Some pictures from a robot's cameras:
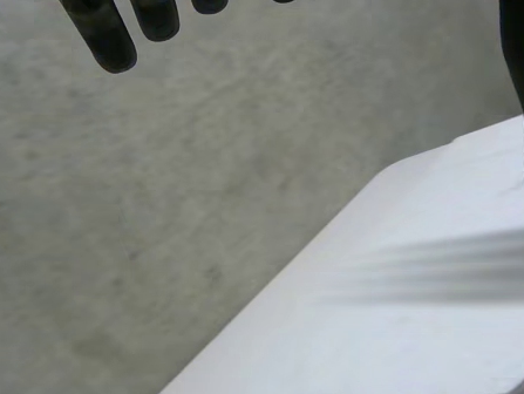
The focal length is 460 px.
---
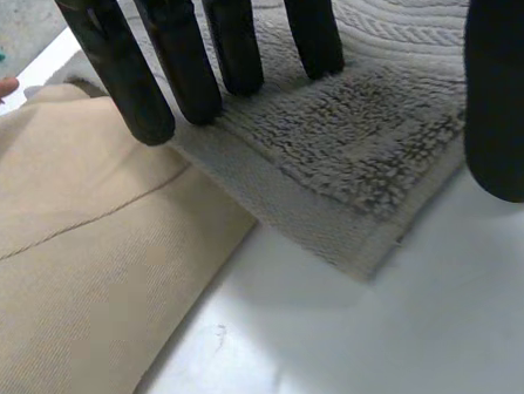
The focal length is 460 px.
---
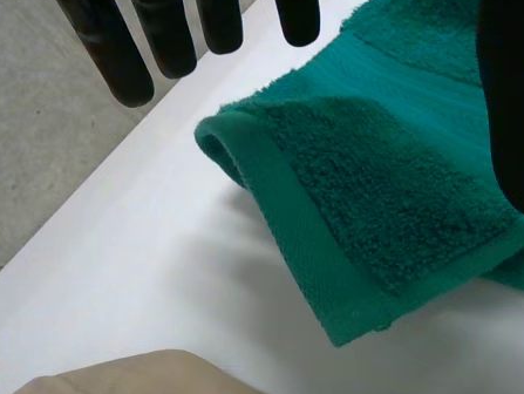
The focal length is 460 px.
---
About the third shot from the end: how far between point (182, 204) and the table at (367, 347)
Around 15.2 in.
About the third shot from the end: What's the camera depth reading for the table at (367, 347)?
Around 16.4 in.
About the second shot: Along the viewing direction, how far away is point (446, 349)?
Around 3.8 in.
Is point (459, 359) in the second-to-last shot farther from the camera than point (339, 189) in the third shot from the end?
Nope.
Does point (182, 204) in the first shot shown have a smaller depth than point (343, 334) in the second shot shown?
Nope.
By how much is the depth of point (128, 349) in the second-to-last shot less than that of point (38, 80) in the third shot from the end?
20.0 in.
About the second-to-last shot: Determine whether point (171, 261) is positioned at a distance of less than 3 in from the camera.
Nope.
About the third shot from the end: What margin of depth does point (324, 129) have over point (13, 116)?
Around 10.5 in.
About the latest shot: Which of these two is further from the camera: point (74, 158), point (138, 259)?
Point (74, 158).
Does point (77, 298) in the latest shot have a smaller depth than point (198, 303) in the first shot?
Yep.
